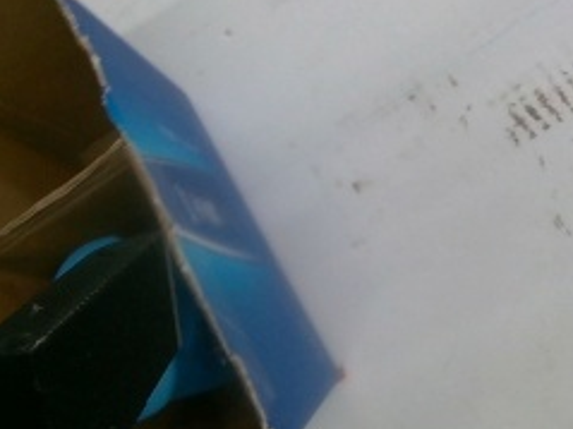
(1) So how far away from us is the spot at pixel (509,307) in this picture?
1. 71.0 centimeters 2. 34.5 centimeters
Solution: 2. 34.5 centimeters
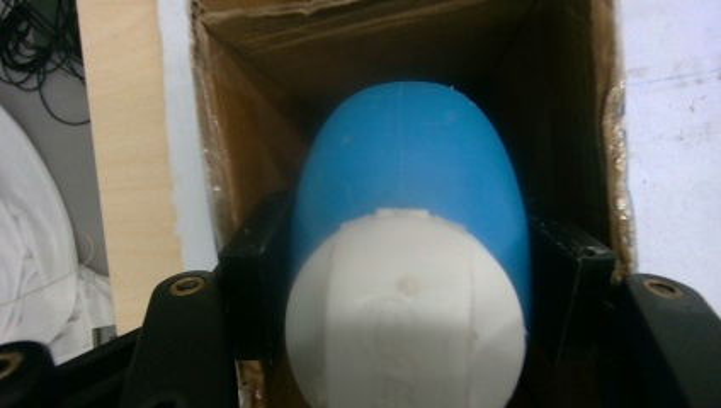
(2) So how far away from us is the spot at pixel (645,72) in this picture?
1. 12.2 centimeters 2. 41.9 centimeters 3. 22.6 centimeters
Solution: 3. 22.6 centimeters
